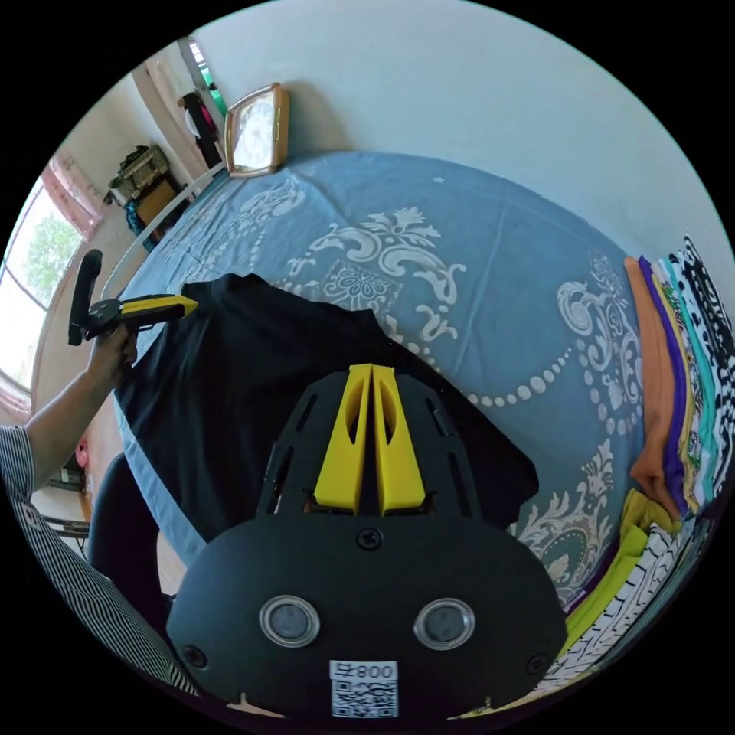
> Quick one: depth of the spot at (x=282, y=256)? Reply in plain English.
36.2 cm, roughly.
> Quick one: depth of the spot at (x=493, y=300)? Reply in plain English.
26.8 cm, roughly.
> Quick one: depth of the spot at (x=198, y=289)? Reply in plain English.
37.1 cm, roughly.
